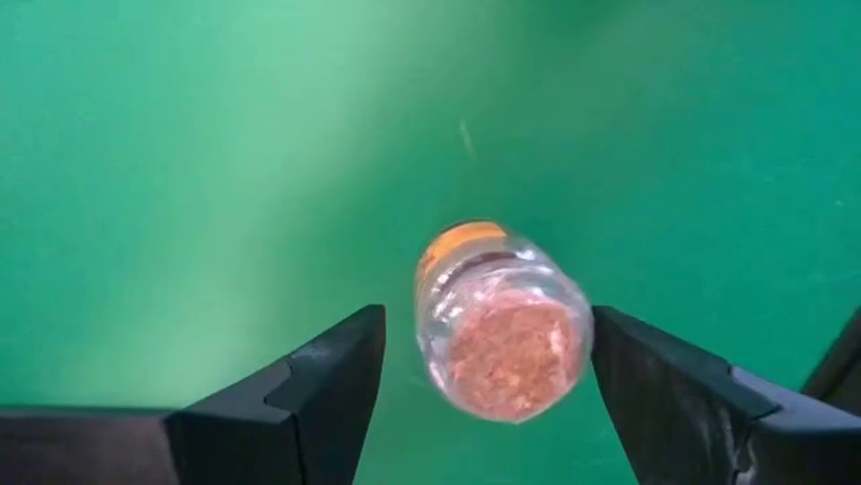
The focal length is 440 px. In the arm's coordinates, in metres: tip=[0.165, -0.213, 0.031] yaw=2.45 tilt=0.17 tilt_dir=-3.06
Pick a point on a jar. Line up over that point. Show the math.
Jar: pixel (501, 324)
Where the gripper would land: (474, 323)
Offset right in the picture ≈ 0.001 m
Offset up in the picture ≈ 0.008 m
Picture right, in the arm's axes = (cos(yaw), sin(yaw)) = (cos(2.45), sin(2.45)) = (-0.770, 0.638)
Picture up, in the arm's axes = (-sin(yaw), cos(yaw)) = (-0.638, -0.770)
Move = offset right · picture right + offset up · picture up = 0.001 · (-0.770, 0.638) + 0.008 · (-0.638, -0.770) = (-0.006, -0.006) m
Goal = tip + move = (0.165, -0.213) + (-0.006, -0.006) = (0.159, -0.219) m
Distance to move = √((-0.006)² + (-0.006)²) = 0.008 m
Already lined up (within 0.02 m)? 0.008 < 0.02, so yes
